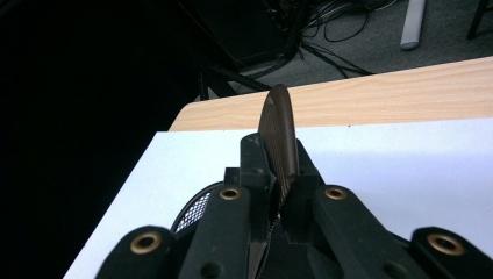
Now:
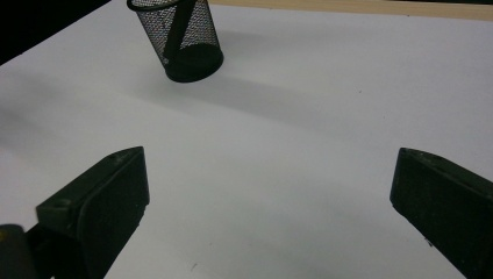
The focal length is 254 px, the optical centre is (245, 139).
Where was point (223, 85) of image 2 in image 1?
out of view
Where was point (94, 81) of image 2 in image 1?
out of view
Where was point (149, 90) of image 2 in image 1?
out of view
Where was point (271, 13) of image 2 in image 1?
[354, 137]
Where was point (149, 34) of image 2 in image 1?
out of view
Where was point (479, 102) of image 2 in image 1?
out of view
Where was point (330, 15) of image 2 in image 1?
[468, 127]
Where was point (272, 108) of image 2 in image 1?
out of view
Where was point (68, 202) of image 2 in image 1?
on the gripper
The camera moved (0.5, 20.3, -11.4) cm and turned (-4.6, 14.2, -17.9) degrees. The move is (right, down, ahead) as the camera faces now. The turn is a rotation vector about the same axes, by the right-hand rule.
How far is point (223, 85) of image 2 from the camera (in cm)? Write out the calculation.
In image 1: out of view, so can't triangulate
Estimated depth ≈ 31.0 cm
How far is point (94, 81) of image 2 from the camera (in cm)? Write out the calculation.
In image 1: out of view, so can't triangulate
Estimated depth ≈ 36.7 cm
